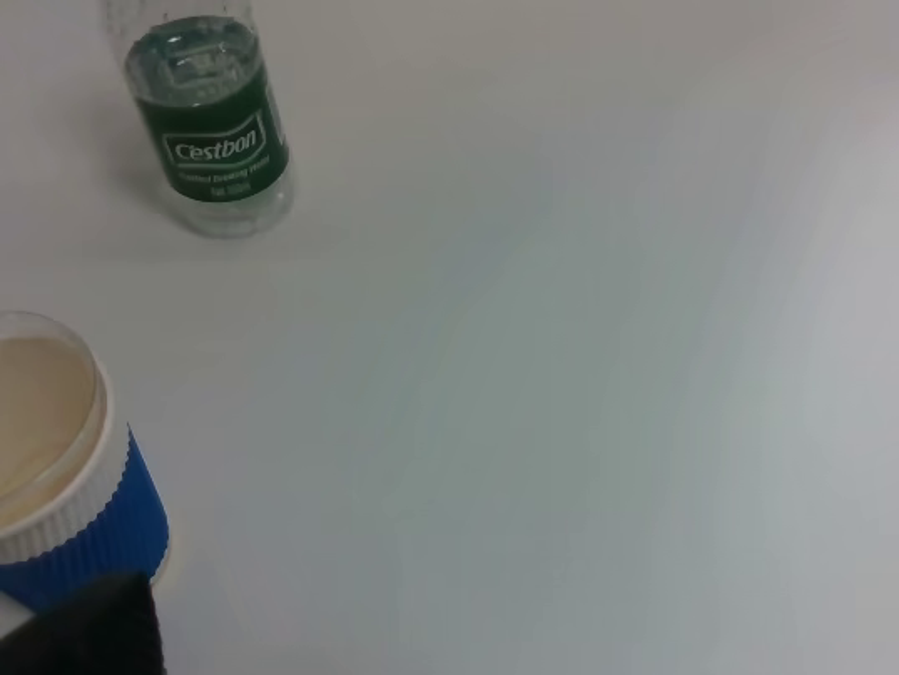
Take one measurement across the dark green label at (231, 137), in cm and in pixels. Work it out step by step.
Real span ~ 5.0 cm
Edge pixels: (161, 158), (278, 124)
Span in pixels = sqrt((278 - 161)**2 + (158 - 124)**2) = 122 px
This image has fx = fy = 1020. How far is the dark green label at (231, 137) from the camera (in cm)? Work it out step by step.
Distance from the camera = focal length * real span / span in pixels = 1020 * 5.0 / 122 = 41.8 cm
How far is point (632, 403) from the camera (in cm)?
41.1
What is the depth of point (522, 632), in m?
0.35
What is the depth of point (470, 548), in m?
0.36
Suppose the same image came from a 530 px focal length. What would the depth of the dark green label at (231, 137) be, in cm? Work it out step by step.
Distance from the camera = focal length * real span / span in pixels = 530 * 5.0 / 122 = 21.7 cm
